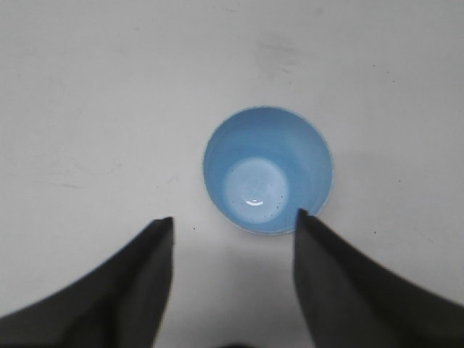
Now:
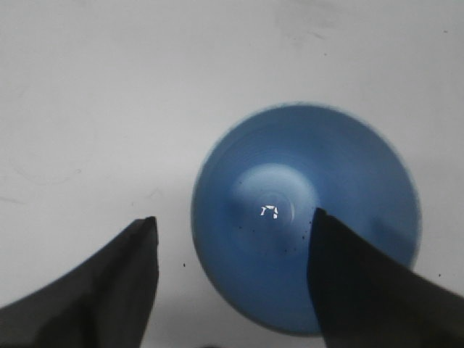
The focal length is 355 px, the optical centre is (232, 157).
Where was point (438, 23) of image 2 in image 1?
[368, 59]
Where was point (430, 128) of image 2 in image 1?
[364, 131]
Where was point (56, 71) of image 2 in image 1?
[103, 98]
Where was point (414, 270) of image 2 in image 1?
[356, 229]
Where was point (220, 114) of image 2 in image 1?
[217, 124]
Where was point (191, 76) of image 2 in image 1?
[196, 99]
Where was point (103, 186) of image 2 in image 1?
[136, 175]
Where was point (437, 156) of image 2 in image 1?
[370, 149]
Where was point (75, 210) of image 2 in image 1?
[117, 192]
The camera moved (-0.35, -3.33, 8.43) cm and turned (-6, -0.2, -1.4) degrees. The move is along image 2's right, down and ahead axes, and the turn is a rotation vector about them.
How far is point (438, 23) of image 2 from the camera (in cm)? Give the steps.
Same point in image 1: (368, 59)
Lens distortion: small
Without the rotation = (368, 59) rotated by (6, 0.2, 1.4) degrees = (377, 21)
Disparity in x = 377 - 438 = -61 px
Pixels from centre = 377 - 232 = 145 px
Depth = (focal length * move right - pixels from centre * move ahead) / disparity = (355 * (-0.35) - 145 * 8.43) / (-61) = (-124.25 - 1222.35) / (-61) = -1346.6 / (-61) = 22.1 cm
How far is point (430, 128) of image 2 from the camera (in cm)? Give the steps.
Same point in image 1: (364, 131)
Lens distortion: small
Without the rotation = (364, 131) rotated by (6, 0.2, 1.4) degrees = (368, 96)
Disparity in x = 368 - 430 = -62 px
Pixels from centre = 368 - 232 = 136 px
Depth = (focal length * move right - pixels from centre * move ahead) / disparity = (355 * (-0.35) - 136 * 8.43) / (-62) = (-124.25 - 1146.48) / (-62) = -1270.73 / (-62) = 20.5 cm
